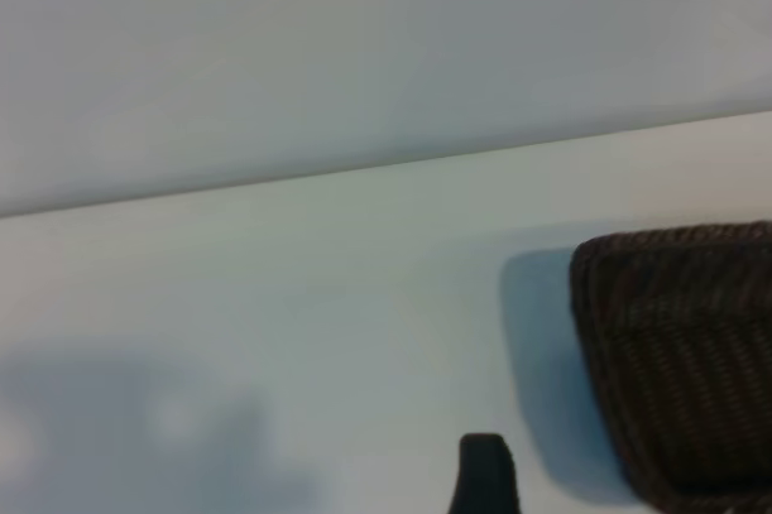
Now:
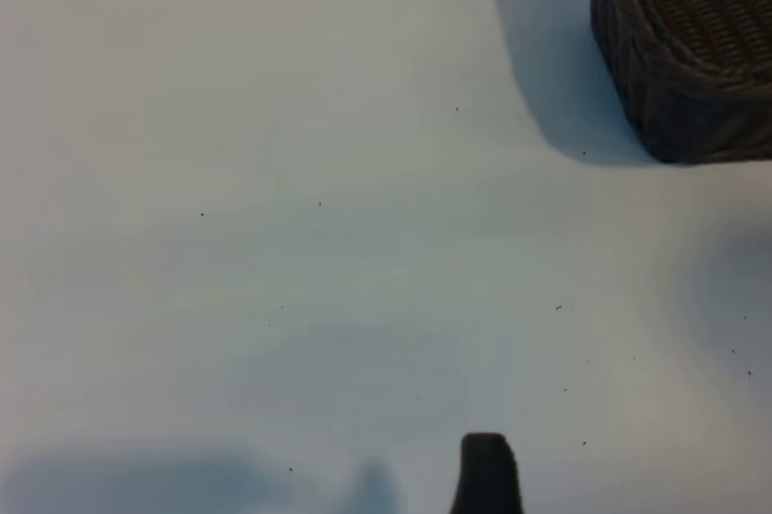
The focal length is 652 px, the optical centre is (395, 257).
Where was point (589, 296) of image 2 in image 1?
out of view
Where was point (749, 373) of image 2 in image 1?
out of view
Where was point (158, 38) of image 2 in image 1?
[195, 333]
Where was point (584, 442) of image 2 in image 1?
out of view
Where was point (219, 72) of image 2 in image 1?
[247, 372]
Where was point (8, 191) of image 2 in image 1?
[71, 505]
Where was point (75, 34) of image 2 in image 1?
[122, 328]
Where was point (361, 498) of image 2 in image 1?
out of view
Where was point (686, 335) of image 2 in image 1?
out of view
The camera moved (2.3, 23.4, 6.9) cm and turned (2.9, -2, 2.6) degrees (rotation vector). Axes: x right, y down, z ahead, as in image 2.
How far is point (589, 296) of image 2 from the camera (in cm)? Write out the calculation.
Match in image 1: out of view, so can't triangulate
Depth ~ 35.1 cm
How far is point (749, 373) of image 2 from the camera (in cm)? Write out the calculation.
Match in image 1: out of view, so can't triangulate
Depth ~ 33.3 cm
